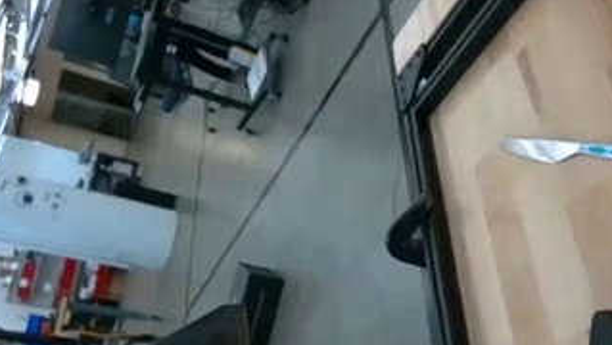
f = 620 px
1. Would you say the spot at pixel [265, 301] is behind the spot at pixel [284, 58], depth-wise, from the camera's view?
No
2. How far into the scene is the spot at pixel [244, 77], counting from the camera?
4.60 metres
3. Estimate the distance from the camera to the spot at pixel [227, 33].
4.65 metres
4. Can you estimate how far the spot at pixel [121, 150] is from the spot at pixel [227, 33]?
1.39 metres
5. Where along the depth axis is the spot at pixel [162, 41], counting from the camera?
4.16 metres
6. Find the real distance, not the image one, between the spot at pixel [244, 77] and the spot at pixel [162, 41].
0.67 metres
